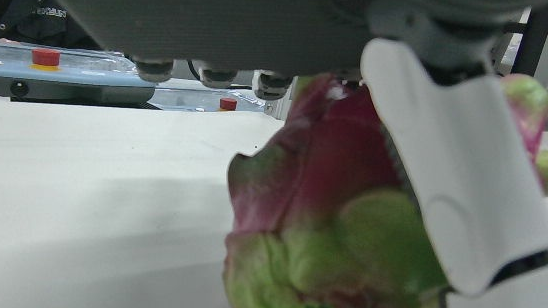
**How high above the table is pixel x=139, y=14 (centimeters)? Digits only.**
11.2

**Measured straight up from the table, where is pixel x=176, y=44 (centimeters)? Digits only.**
10.7

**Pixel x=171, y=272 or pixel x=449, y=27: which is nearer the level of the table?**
pixel x=171, y=272

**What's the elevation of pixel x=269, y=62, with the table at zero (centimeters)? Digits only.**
10.7

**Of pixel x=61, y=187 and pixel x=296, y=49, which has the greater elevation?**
pixel x=296, y=49

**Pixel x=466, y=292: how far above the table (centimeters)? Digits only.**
8.3

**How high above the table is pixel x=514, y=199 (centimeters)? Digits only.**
9.9

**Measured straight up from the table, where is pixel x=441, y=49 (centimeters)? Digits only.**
11.6

